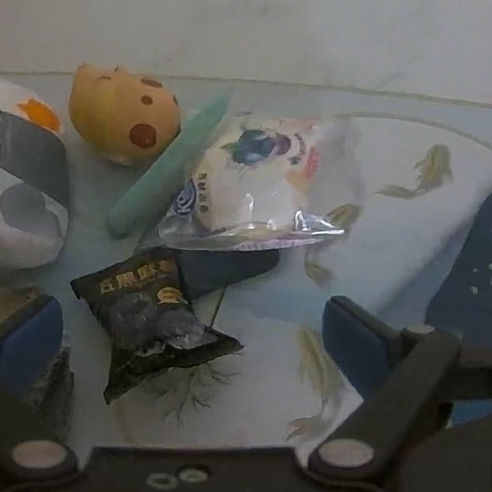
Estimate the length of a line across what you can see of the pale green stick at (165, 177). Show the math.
Real size ≈ 9.0 cm
Edges: (115, 237), (228, 104)
Size in pixels = √((228 − 115)² + (237 − 104)²) = 175 px
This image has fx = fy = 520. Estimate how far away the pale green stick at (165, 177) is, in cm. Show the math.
Depth = focal length × real size ÷ size in pixels = 520 × 9.0 ÷ 175 = 26.7 cm
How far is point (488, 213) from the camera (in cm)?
24.1
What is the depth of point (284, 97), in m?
0.32
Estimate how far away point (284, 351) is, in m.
0.22
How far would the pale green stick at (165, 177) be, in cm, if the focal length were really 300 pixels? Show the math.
Depth = focal length × real size ÷ size in pixels = 300 × 9.0 ÷ 175 = 15.4 cm
